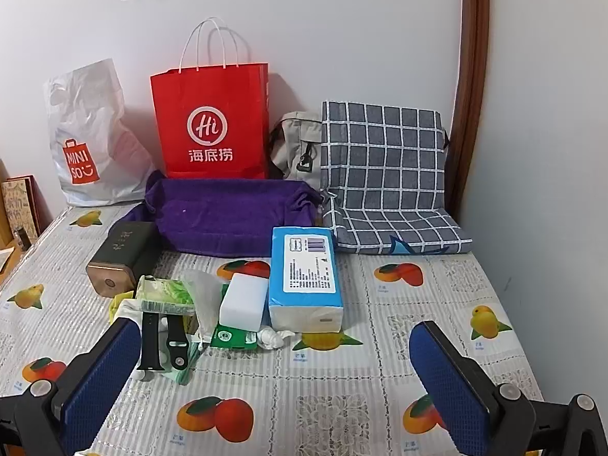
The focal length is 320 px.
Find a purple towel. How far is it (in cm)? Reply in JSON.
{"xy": [216, 218], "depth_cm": 61.2}
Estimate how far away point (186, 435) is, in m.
0.276
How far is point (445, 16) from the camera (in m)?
0.556
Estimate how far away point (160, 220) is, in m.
0.606
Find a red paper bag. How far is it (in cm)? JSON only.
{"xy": [210, 111], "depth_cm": 60.0}
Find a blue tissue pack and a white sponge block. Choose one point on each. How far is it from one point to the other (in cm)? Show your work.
Blue tissue pack: pixel (305, 290), depth: about 38.0 cm
White sponge block: pixel (242, 306), depth: about 37.4 cm
Offset across the image: about 7.8 cm
Depth offset = 38.0 - 37.4 = 0.6 cm
Distance = sqrt(offset across the image^2 + depth offset^2) = sqrt(7.8^2 + 0.6^2) = 7.8 cm
